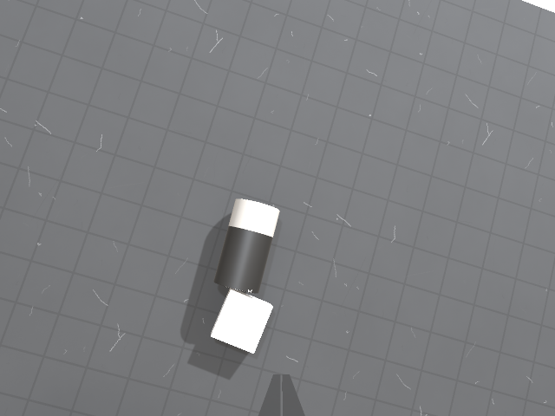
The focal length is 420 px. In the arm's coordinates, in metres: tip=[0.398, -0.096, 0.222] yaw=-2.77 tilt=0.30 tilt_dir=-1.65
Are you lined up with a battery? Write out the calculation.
Battery: pixel (246, 245)
Going straight down, the gripper lands at: (249, 311)
Gap right in the image ≈ -0.003 m
Gap up in the image ≈ 0.046 m
Image right, in the arm's axes = (cos(yaw), sin(yaw)) = (cos(-2.77), sin(-2.77)) = (-0.932, -0.363)
Image up, in the arm's axes = (-sin(yaw), cos(yaw)) = (0.363, -0.932)
Move = gap right × image right + gap up × image up = -0.003 × (-0.932, -0.363) + 0.046 × (0.363, -0.932) = (0.019, -0.042) m
Goal = tip + move = (0.398, -0.096) + (0.019, -0.042) = (0.417, -0.138) m
Length of the move = √(0.019² + (-0.042)²) = 0.046 m
Lined up (within 0.02 m)? 0.046 ≥ 0.02, so no
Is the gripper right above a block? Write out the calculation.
Block: pixel (241, 320)
Going straight down, the gripper lands at: (249, 311)
Gap right in the image ≈ -0.006 m
Gap up in the image ≈ -0.005 m
Image right, in the arm's axes = (cos(yaw), sin(yaw)) = (cos(-2.77), sin(-2.77)) = (-0.932, -0.363)
Image up, in the arm's axes = (-sin(yaw), cos(yaw)) = (0.363, -0.932)
Move = gap right × image right + gap up × image up = -0.006 × (-0.932, -0.363) + (-0.005) × (0.363, -0.932) = (0.004, 0.007) m
Goal = tip + move = (0.398, -0.096) + (0.004, 0.007) = (0.402, -0.089) m
Length of the move = √(0.004² + 0.007²) = 0.008 m
Lined up (within 0.02 m)? 0.008 < 0.02, so yes
